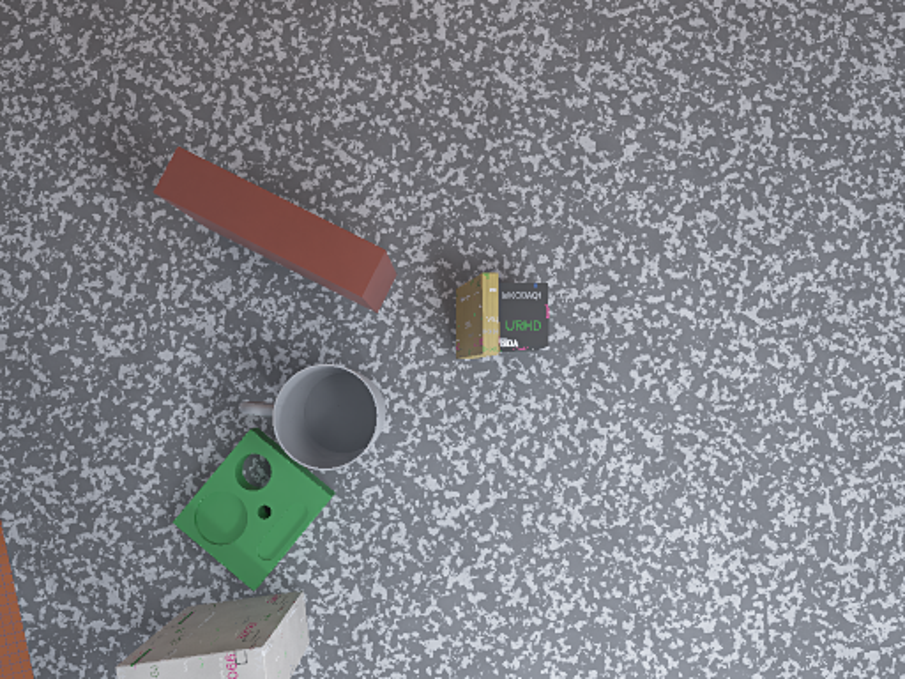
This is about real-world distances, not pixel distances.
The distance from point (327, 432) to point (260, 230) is 223 mm.
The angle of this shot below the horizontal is 86°.
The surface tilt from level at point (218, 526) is 0°.
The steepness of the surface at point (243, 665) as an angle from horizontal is 0°.
